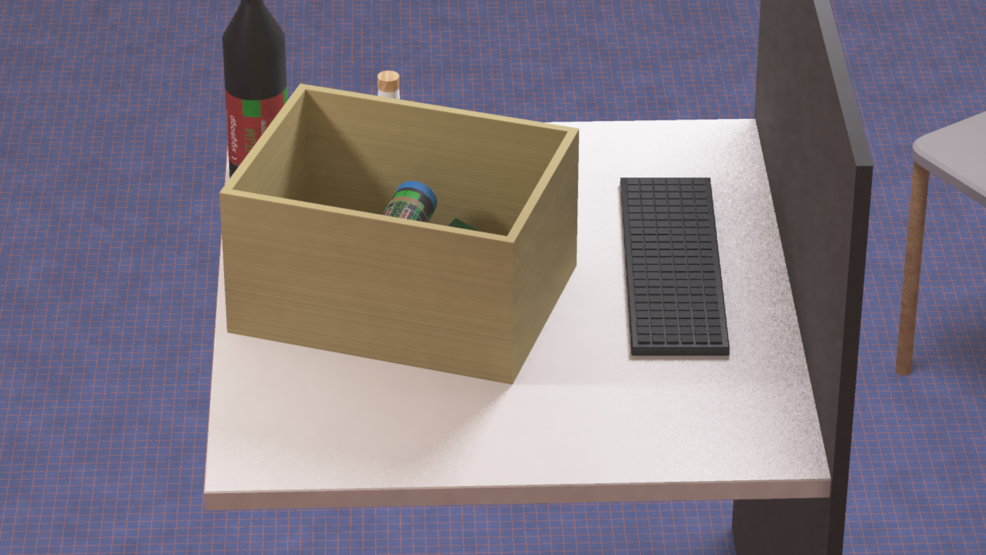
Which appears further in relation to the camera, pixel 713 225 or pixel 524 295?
pixel 713 225

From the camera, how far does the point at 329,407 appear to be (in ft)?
13.264

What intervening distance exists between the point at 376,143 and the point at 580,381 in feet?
1.550

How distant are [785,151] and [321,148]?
641mm

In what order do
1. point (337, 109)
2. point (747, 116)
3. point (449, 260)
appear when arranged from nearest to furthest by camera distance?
point (449, 260) < point (337, 109) < point (747, 116)

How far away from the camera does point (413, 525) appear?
510.3 centimetres

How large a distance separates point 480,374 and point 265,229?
339 mm

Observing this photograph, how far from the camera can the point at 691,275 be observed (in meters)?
4.275

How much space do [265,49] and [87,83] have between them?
2.024 m

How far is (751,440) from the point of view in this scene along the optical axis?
3.984m

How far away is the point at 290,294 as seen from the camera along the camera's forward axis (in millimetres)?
4119

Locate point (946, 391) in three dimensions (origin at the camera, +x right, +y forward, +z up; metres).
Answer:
(0.785, 5.420, -0.198)

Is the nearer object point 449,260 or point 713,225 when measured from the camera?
point 449,260

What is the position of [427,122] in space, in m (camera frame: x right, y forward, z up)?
(-0.090, 4.260, 0.211)

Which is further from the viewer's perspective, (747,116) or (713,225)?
(747,116)

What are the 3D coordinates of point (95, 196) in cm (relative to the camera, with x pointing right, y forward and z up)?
(-75.7, 595.3, 15.3)

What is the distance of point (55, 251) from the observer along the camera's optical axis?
5793 mm

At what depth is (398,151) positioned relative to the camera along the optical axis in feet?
14.107

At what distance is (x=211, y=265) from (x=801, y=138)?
187.1 centimetres

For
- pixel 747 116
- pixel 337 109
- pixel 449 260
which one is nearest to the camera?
pixel 449 260

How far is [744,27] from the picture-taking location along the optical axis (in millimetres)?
6519

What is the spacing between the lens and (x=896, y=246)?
5.812 meters

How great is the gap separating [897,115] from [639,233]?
1.962m
